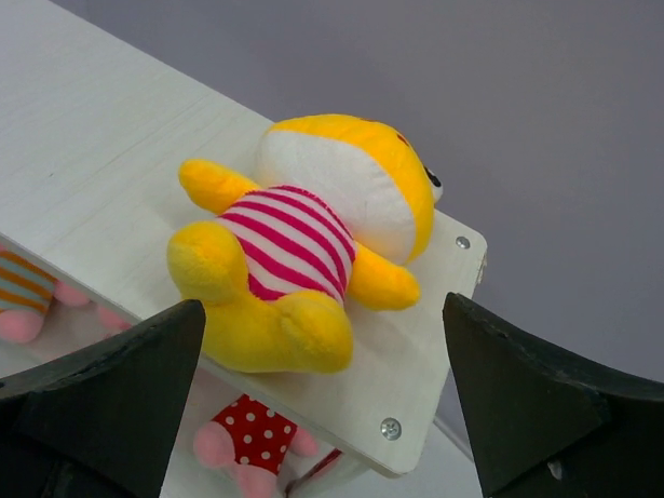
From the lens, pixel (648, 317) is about 33.2 centimeters away.
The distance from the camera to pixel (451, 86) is 35.9 centimeters.
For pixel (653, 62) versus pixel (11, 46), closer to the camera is pixel (653, 62).
